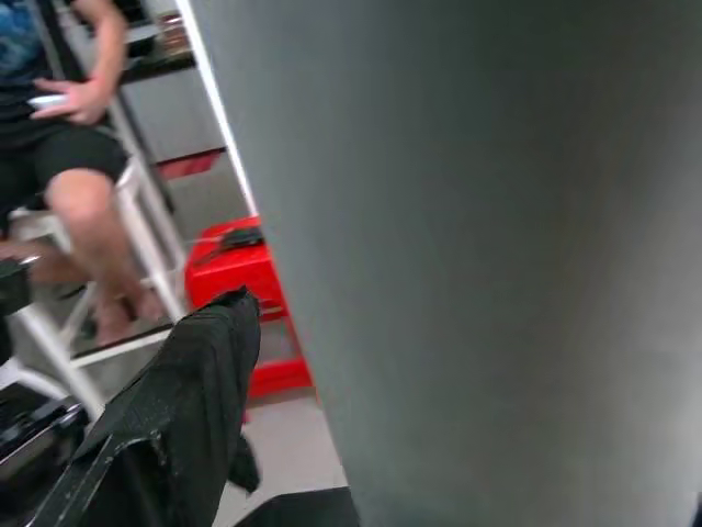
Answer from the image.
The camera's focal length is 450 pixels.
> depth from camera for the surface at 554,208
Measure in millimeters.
The surface at 554,208 sits about 35 mm away.
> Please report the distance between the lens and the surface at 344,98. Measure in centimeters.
It's about 3.3 cm away.
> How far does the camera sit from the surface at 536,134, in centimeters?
Close to 3.4 cm.
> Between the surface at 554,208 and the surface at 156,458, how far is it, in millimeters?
Somewhere around 59 mm.
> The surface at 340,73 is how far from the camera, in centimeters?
Maybe 3.2 cm.
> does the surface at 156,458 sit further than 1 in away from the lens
yep
